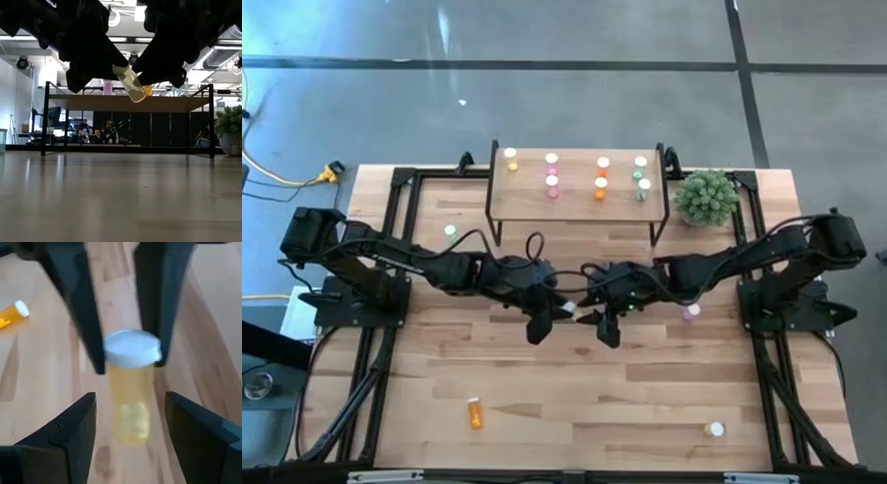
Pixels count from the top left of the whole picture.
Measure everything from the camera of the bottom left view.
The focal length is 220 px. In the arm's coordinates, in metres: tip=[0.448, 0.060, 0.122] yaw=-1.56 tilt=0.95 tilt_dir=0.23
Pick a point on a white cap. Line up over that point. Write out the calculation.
White cap: at (132, 348)
Spot straight below the gripper: (134, 400)
Offset right in the image ≈ 0.004 m
Offset up in the image ≈ 0.019 m
Image right, in the arm's axes = (cos(yaw), sin(yaw)) = (cos(-1.56), sin(-1.56)) = (0.011, -1.000)
Image up, in the arm's axes = (-sin(yaw), cos(yaw)) = (1.000, 0.011)
Move = offset right × image right + offset up × image up = 0.004 × (0.011, -1.000) + 0.019 × (1.000, 0.011) = (0.019, -0.004) m
New position = tip + move = (0.448, 0.060) + (0.019, -0.004) = (0.467, 0.056) m
Distance to move = √(0.019² + (-0.004)²) = 0.019 m
Lined up before moving (within 0.02 m)? 0.019 < 0.02, so yes
